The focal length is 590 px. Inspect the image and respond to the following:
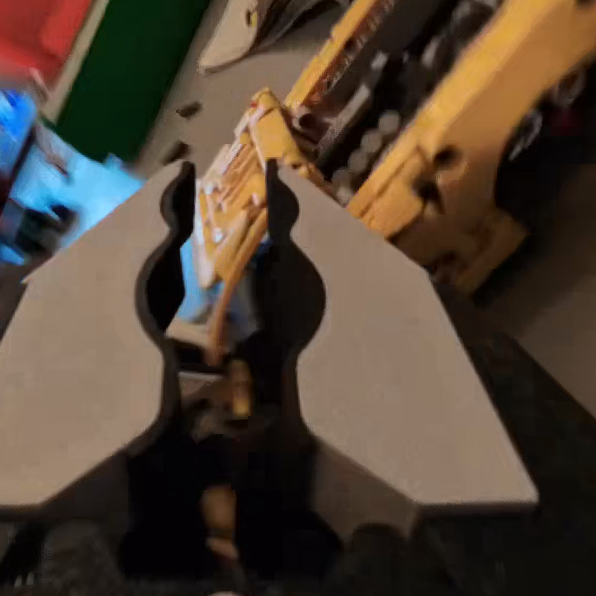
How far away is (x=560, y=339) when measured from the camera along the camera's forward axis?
167 mm

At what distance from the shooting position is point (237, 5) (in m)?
0.515

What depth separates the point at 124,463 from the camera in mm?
69

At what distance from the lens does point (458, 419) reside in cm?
7.8

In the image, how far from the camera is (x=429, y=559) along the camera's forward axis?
6.8 cm

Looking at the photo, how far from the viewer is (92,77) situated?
1.890 ft

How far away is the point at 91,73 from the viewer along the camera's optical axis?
1.886ft

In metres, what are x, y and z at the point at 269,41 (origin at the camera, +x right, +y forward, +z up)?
(-0.023, 0.414, 0.195)

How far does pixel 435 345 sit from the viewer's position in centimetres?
8.7

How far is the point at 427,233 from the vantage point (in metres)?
0.168
